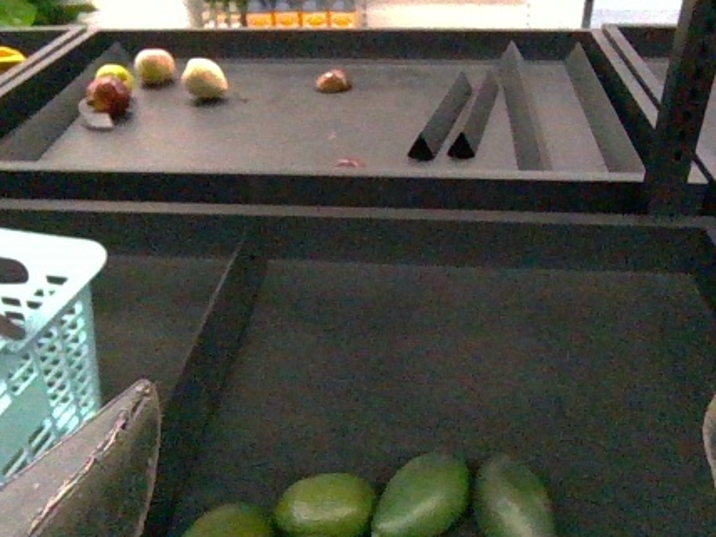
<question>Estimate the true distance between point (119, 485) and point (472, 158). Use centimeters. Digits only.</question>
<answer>105.9</answer>
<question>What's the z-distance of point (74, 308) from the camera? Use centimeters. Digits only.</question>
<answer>52.7</answer>
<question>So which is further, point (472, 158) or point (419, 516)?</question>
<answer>point (472, 158)</answer>
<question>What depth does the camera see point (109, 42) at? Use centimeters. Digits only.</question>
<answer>157.9</answer>
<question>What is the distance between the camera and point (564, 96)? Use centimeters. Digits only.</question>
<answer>129.1</answer>
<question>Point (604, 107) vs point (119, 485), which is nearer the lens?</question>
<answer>point (119, 485)</answer>
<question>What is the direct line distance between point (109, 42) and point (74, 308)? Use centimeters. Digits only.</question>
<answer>125.0</answer>
